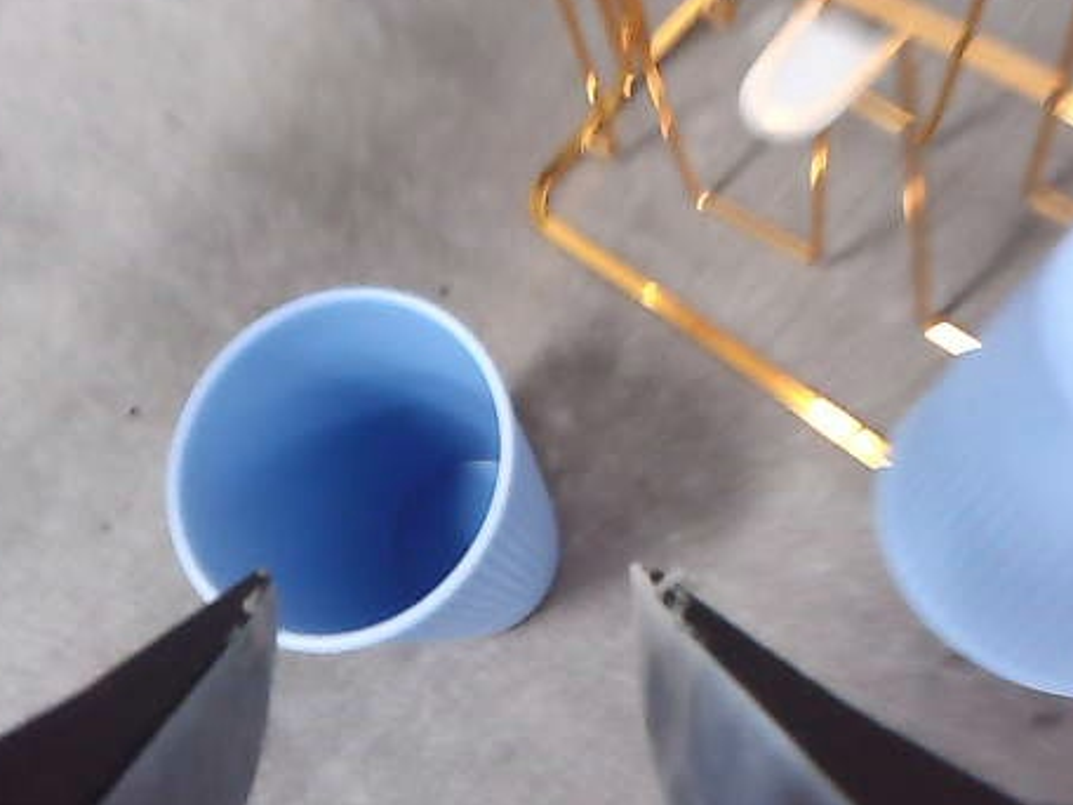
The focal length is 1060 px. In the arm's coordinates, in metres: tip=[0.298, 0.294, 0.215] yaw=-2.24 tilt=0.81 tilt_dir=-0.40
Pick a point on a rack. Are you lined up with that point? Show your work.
Rack: at (714, 337)
Where the gripper would land, going straight down: (657, 767)
Offset right in the image: about 0.027 m
Offset up in the image: about 0.124 m
Image right, in the arm's axes = (cos(yaw), sin(yaw)) = (cos(-2.24), sin(-2.24)) = (-0.620, -0.784)
Image up, in the arm's axes = (-sin(yaw), cos(yaw)) = (0.784, -0.620)
Move = offset right * image right + offset up * image up = 0.027 * (-0.620, -0.784) + 0.124 * (0.784, -0.620) = (0.080, -0.098) m
Target = tip + move = (0.298, 0.294) + (0.080, -0.098) = (0.378, 0.196) m
Distance to move = sqrt(0.080^2 + (-0.098)^2) = 0.127 m
Lined up (within 0.02 m)? 0.127 >= 0.02, so no
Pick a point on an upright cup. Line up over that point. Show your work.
Upright cup: at (361, 467)
Where the gripper would land, going straight down: (657, 767)
Offset right in the image: about -0.078 m
Offset up in the image: about 0.082 m
Image right, in the arm's axes = (cos(yaw), sin(yaw)) = (cos(-2.24), sin(-2.24)) = (-0.620, -0.784)
Image up, in the arm's axes = (-sin(yaw), cos(yaw)) = (0.784, -0.620)
Move = offset right * image right + offset up * image up = -0.078 * (-0.620, -0.784) + 0.082 * (0.784, -0.620) = (0.113, 0.010) m
Target = tip + move = (0.298, 0.294) + (0.113, 0.010) = (0.411, 0.304) m
Distance to move = sqrt(0.113^2 + 0.010^2) = 0.113 m
Lined up before moving (within 0.02 m)? 0.113 >= 0.02, so no
